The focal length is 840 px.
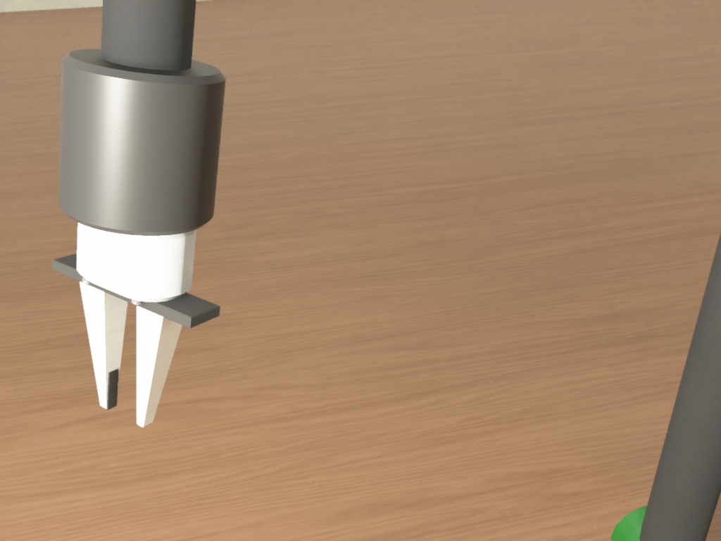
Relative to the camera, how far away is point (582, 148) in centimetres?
166.1

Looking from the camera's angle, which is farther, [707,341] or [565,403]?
[565,403]

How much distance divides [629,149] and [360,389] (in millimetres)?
962

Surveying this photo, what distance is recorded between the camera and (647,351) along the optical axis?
3.306 feet

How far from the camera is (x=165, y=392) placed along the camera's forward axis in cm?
94.4

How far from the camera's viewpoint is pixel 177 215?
15.17 inches

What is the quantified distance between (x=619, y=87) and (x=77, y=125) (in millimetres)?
1897

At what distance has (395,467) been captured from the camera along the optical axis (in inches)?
32.55

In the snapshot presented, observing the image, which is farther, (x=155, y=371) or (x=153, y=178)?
(x=155, y=371)

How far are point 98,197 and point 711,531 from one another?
62.8cm

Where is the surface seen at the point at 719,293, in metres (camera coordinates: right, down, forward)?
(0.206, 0.013, 0.479)

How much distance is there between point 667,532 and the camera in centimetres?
55.1

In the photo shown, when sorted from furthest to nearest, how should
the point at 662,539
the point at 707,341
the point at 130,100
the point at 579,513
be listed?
1. the point at 579,513
2. the point at 662,539
3. the point at 707,341
4. the point at 130,100

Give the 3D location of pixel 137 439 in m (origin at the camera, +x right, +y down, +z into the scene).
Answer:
(-0.232, 0.176, 0.870)

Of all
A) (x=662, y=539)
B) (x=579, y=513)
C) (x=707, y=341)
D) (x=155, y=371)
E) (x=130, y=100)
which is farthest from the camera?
(x=579, y=513)

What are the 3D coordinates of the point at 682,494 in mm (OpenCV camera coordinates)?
(206, 143, 535)

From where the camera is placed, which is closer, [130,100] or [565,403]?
[130,100]

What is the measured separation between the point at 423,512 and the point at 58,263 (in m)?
0.46

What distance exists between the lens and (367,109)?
1.92 m

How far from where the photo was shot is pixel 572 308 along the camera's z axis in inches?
43.36

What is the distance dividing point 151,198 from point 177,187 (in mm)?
13

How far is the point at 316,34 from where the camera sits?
8.724ft

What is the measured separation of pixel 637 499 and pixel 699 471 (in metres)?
0.28
